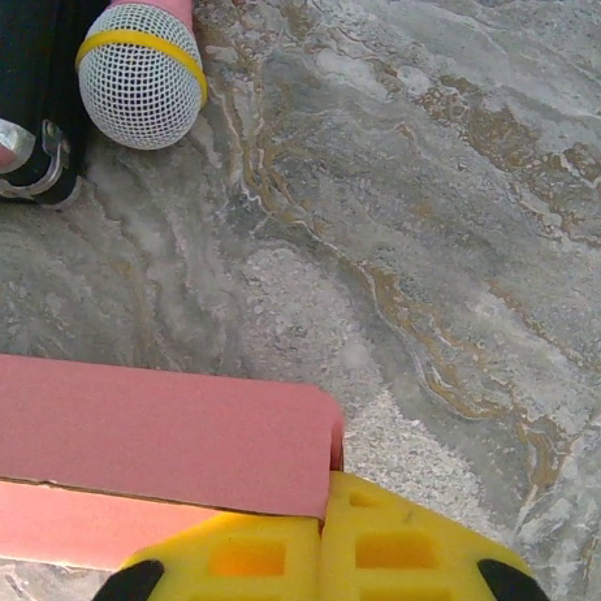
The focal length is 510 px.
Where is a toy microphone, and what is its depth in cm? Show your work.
Position in the image: (137, 61)
Edge pixels: (79, 84), (201, 63)
Apparent size = √((201 − 79)² + (84 − 63)²) = 124 px
Actual size ≈ 4.9 cm
Distance from the camera = focal length × actual size ÷ apparent size = 510 × 4.9 ÷ 124 = 20.2 cm
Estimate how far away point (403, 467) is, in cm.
22.1
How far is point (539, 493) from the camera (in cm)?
22.0
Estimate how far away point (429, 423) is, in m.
0.224
